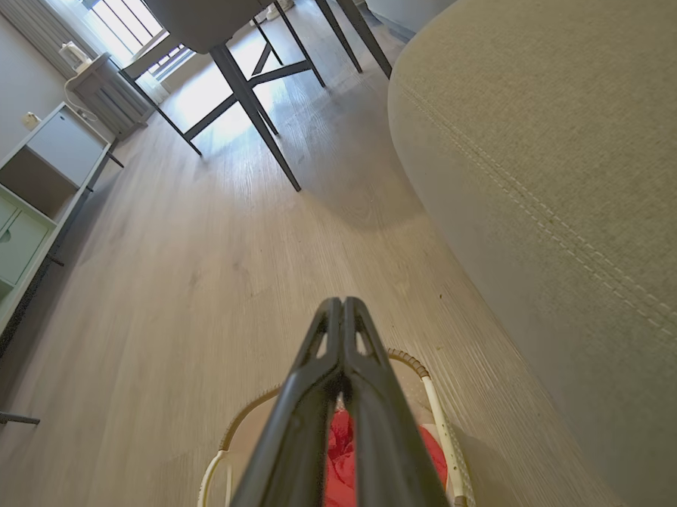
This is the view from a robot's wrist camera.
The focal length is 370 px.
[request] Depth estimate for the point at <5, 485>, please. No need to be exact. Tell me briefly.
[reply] Somewhere near 3 feet.
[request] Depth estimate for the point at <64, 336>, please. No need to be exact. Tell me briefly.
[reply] Somewhere near 4 feet.
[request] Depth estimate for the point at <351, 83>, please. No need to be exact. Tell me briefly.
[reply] Somewhere near 4 feet.
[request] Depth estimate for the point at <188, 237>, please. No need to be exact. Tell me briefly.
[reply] Somewhere near 4 feet.
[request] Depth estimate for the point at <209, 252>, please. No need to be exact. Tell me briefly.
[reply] Somewhere near 4 feet.
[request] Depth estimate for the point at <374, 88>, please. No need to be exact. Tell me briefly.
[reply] Somewhere near 4 feet.
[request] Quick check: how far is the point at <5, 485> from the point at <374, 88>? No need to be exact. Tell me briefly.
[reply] Around 5 feet, point to point.
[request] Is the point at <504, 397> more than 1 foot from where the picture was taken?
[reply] yes
